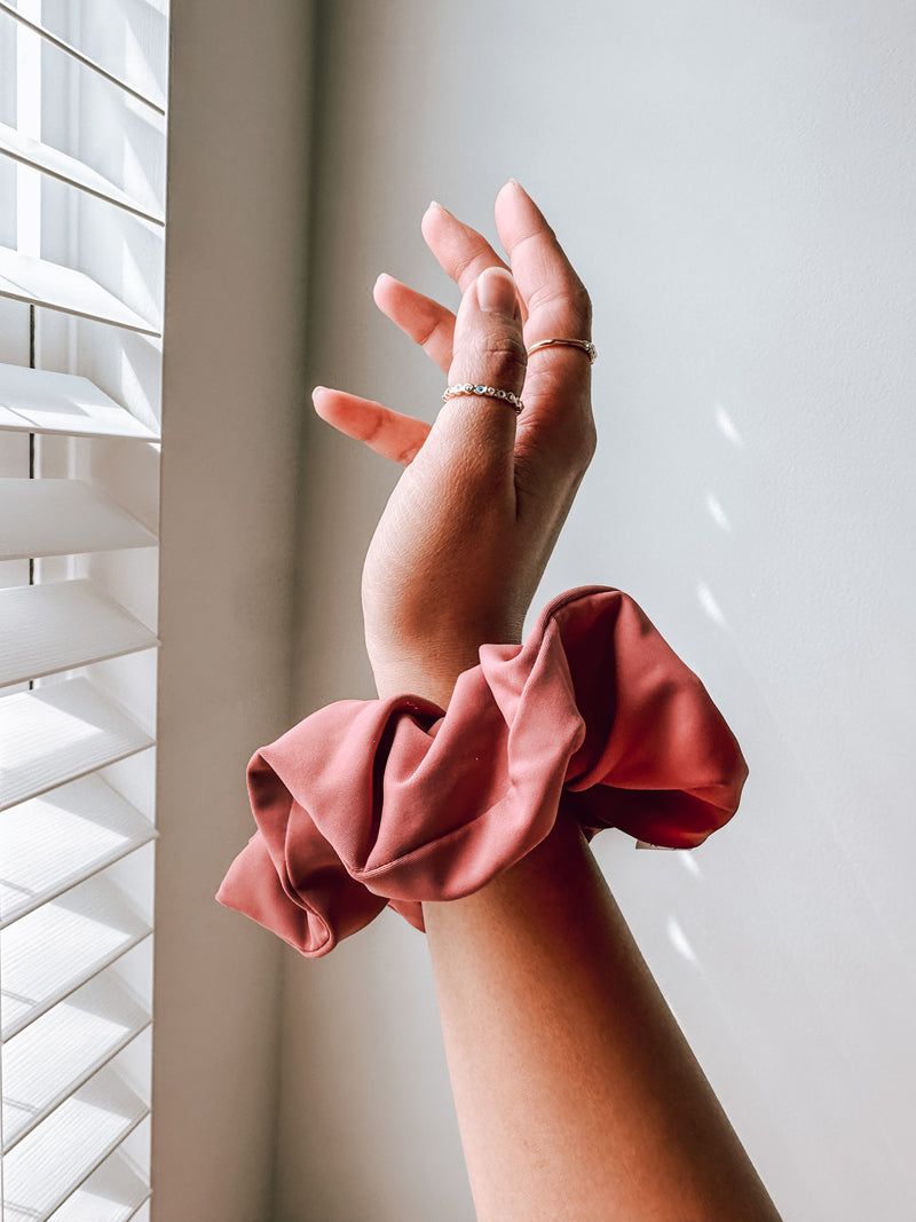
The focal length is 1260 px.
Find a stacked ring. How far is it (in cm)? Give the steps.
Pixel: (486, 394)
Edge pixels: (445, 387), (524, 404)
Size in the image = sqrt((524 - 445)^2 + (404 - 387)^2) = 81 px
Physical size: about 2.2 cm
Depth = focal length * physical size / size in the image = 1260 * 2.2 / 81 = 34.2 cm
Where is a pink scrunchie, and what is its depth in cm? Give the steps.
Pixel: (483, 773)
Edge pixels: (220, 888), (703, 690)
Size in the image = sqrt((703 - 220)^2 + (888 - 690)^2) = 522 px
Physical size: about 13.4 cm
Depth = focal length * physical size / size in the image = 1260 * 13.4 / 522 = 32.3 cm
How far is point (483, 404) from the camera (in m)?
0.346
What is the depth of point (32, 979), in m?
0.504
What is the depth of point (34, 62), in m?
0.515
